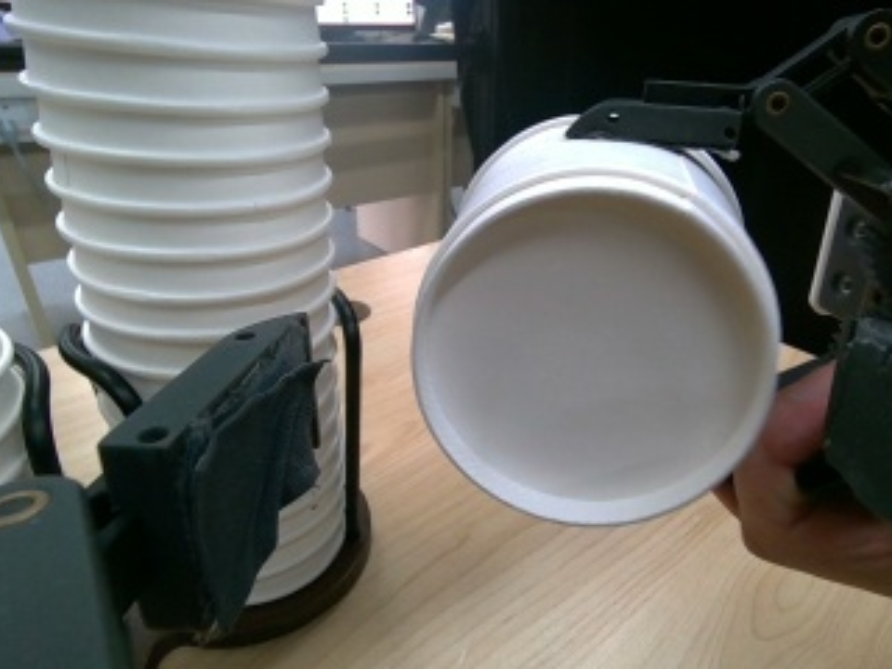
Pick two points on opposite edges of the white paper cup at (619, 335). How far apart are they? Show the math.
Actual span ≈ 6.3 cm
Opposite edges: (416, 309), (775, 356)
Span in pixels = √((775 − 416)² + (356 − 309)²) = 362 px
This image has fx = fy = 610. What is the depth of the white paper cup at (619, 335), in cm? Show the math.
Distance = focal length × actual span / span in pixels = 610 × 6.3 / 362 = 10.6 cm
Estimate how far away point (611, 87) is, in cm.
133.8
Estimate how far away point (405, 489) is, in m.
0.337
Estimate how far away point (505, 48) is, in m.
1.497
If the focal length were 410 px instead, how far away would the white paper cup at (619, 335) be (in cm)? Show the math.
Distance = focal length × actual span / span in pixels = 410 × 6.3 / 362 = 7.1 cm
